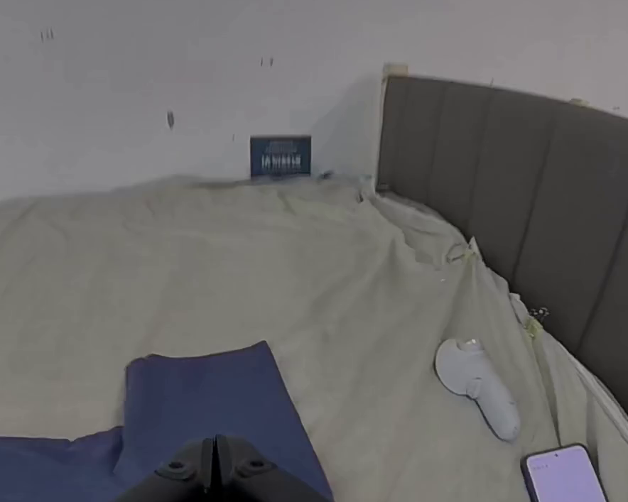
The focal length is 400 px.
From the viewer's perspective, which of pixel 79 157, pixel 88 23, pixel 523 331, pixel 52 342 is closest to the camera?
pixel 52 342

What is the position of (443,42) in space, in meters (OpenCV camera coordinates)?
(0.421, -0.625, 1.111)

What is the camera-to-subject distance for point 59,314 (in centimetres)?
46.4

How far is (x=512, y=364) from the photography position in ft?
1.44

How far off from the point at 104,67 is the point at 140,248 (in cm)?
62.1

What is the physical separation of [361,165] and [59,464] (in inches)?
43.62

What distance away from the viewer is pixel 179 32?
3.086ft

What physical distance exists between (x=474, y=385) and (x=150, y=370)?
13.69 inches

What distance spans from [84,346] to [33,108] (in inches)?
34.65

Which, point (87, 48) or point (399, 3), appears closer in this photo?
point (87, 48)

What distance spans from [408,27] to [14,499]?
52.12 inches

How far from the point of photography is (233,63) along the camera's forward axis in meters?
1.01

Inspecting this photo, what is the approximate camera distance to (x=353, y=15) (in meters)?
1.03

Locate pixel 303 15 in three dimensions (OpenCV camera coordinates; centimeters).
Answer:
(0.0, -64.6, 100.1)

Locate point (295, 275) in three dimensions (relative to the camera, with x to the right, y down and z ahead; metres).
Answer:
(-0.027, 0.036, 0.599)

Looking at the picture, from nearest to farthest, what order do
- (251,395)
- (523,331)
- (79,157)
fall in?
(251,395)
(523,331)
(79,157)

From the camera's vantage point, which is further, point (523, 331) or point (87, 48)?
point (87, 48)

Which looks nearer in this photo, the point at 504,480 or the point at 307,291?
the point at 504,480

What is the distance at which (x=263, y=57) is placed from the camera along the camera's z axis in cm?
102.5

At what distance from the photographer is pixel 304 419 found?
1.206 ft

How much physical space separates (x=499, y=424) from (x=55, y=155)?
119.9 centimetres

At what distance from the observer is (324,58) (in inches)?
41.89

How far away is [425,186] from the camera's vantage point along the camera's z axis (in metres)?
0.84
